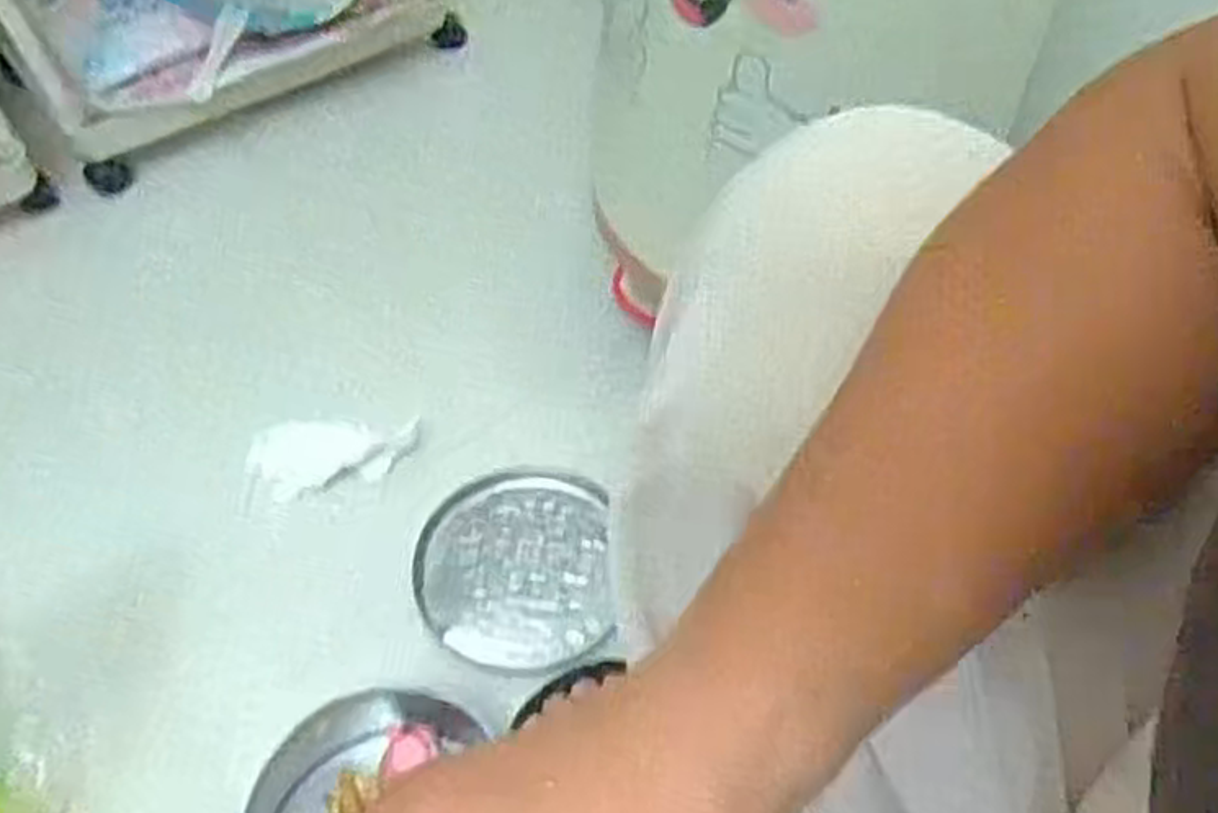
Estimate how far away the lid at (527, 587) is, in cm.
72.7
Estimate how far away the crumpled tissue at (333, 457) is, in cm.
75.7
